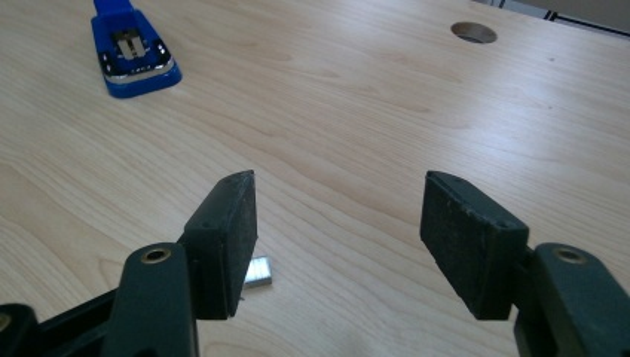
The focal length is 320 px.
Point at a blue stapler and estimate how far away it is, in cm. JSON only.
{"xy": [137, 60], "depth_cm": 26.1}
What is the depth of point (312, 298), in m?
0.162
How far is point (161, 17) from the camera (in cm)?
34.4
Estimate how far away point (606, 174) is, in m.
0.219
